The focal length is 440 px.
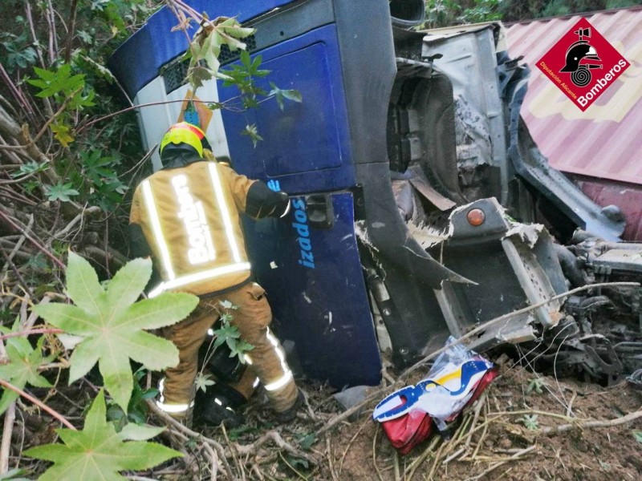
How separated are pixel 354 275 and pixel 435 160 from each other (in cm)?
101

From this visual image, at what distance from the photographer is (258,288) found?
2.19 m

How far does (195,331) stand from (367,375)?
858 mm

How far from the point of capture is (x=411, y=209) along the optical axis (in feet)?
7.23

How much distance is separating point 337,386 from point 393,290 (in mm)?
618

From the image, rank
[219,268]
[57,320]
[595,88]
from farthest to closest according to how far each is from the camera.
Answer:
[595,88]
[219,268]
[57,320]

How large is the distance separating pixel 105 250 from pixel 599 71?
407cm

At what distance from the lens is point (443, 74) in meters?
2.42

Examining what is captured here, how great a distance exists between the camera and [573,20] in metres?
4.54

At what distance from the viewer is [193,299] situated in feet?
2.69

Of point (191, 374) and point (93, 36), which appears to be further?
point (93, 36)

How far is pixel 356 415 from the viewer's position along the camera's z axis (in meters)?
2.02

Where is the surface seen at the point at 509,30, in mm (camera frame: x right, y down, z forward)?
(2174, -2424, 5109)

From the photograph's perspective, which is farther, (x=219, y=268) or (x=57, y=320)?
(x=219, y=268)

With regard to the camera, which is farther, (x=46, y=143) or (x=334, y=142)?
(x=46, y=143)

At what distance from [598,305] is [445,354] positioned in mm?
780

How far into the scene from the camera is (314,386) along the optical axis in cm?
239

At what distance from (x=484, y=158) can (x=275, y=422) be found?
6.63 ft

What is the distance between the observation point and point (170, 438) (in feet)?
5.53

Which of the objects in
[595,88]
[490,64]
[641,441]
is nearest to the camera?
[641,441]

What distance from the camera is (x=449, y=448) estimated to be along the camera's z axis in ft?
5.42

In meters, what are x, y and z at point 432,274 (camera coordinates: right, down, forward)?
(0.49, 0.15, 1.93)

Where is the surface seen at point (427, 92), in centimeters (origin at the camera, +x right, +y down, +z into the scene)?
(60, -84, 250)
